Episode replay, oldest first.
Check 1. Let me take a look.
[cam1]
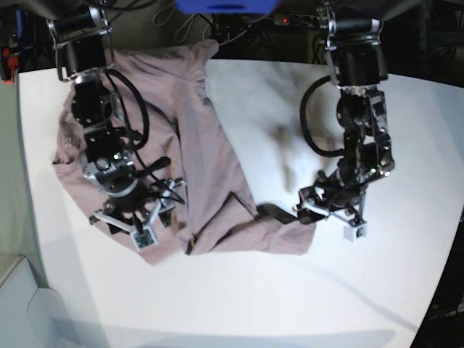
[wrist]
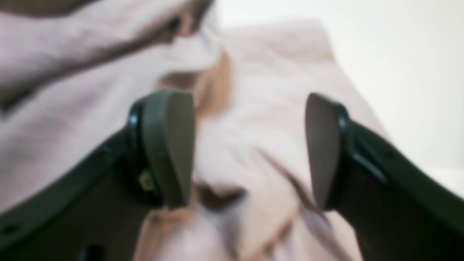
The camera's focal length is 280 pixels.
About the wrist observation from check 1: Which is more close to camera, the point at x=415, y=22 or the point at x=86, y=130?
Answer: The point at x=86, y=130
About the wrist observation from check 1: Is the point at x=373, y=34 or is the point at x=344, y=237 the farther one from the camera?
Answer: The point at x=373, y=34
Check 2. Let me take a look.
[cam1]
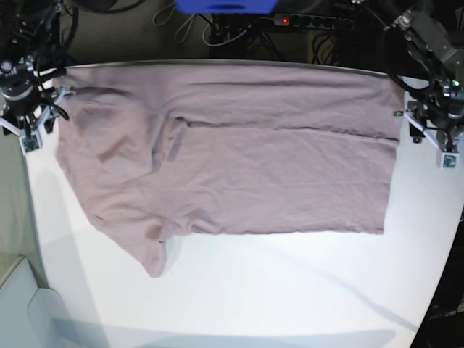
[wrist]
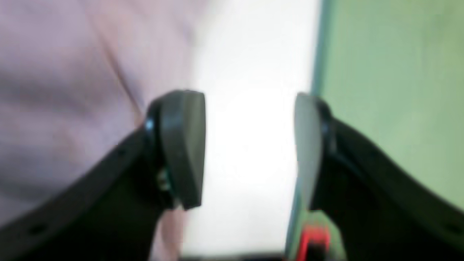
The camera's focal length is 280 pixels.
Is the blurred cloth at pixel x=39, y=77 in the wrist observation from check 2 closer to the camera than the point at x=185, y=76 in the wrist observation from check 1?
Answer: Yes
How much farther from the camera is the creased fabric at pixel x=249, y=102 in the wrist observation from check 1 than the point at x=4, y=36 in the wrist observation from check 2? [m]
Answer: 0.062 m
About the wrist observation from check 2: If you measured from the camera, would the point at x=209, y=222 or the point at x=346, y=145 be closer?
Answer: The point at x=346, y=145
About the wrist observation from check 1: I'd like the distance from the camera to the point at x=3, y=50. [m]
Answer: 0.183 m
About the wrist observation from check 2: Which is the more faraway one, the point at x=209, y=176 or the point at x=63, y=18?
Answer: The point at x=209, y=176
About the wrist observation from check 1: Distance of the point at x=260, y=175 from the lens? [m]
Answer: 0.192 m
